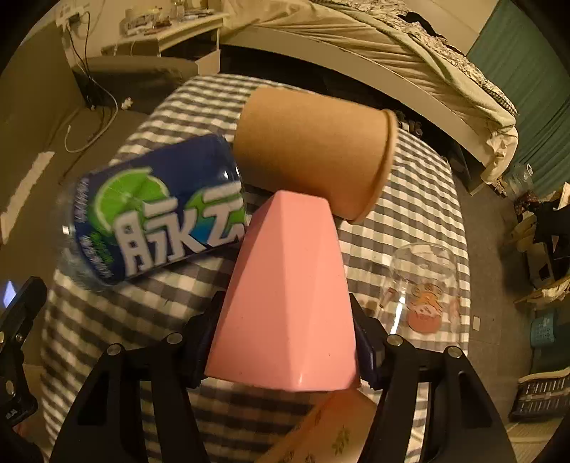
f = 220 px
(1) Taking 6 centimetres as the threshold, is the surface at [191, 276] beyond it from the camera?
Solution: yes
